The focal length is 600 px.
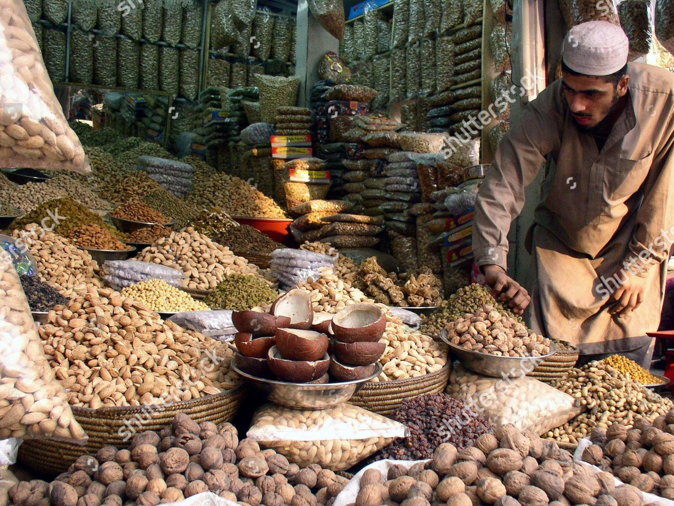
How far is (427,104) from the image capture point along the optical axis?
182 inches

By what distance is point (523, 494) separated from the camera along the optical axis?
107cm

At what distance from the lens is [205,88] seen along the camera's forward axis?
261 inches

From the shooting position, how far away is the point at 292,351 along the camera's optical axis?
1.47 meters

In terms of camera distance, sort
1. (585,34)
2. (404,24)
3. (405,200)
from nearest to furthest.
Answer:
(585,34), (405,200), (404,24)

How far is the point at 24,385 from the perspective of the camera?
97 centimetres

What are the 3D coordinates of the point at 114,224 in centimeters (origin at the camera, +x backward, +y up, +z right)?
(-367, 17, -136)

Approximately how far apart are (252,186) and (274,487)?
12.3ft

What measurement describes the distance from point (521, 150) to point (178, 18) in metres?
5.31

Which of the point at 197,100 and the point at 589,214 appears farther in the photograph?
the point at 197,100

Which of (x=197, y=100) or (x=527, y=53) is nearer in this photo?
(x=527, y=53)

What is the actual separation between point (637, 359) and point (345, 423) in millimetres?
1457

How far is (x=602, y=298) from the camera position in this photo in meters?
2.32

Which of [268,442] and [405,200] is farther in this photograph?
[405,200]

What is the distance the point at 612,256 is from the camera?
91.2 inches

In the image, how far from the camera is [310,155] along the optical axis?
14.7 ft

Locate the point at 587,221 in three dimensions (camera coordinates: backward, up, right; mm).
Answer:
(-2270, 119, 942)

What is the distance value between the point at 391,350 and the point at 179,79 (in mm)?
5640

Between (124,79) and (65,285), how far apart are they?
14.6ft

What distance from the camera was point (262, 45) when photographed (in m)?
6.82

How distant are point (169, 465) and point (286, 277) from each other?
5.46 feet

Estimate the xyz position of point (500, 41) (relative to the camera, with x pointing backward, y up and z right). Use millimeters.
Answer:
(-3634, 1271, 982)

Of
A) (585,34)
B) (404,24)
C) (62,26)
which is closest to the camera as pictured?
(585,34)
